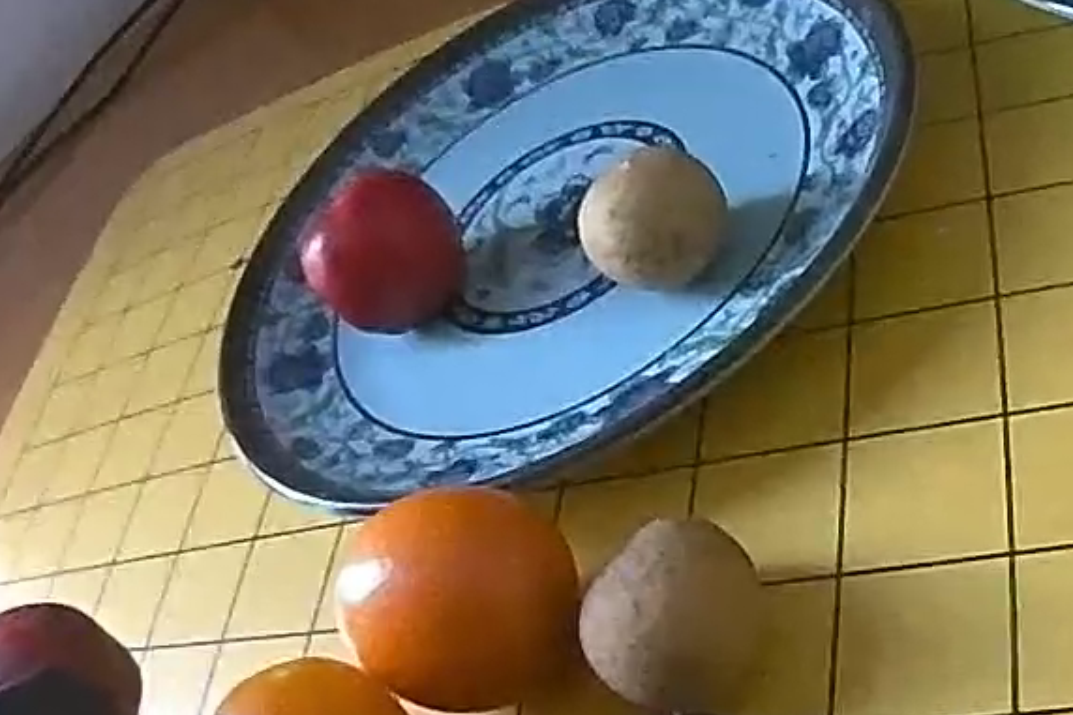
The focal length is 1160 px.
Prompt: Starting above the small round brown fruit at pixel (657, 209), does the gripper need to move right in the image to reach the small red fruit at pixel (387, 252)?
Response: No

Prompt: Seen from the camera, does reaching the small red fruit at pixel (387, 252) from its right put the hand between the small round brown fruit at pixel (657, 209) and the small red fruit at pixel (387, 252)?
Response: Yes

